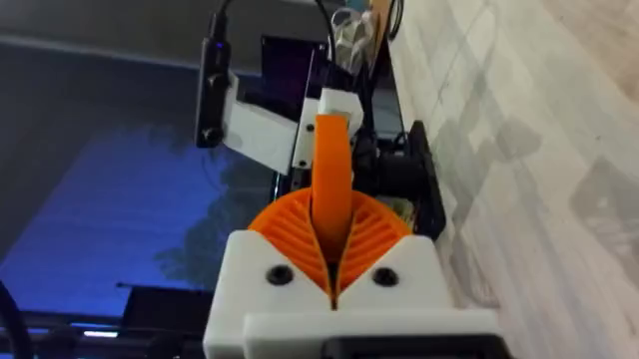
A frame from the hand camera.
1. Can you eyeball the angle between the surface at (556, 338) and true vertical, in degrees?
90
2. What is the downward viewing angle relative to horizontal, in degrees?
4
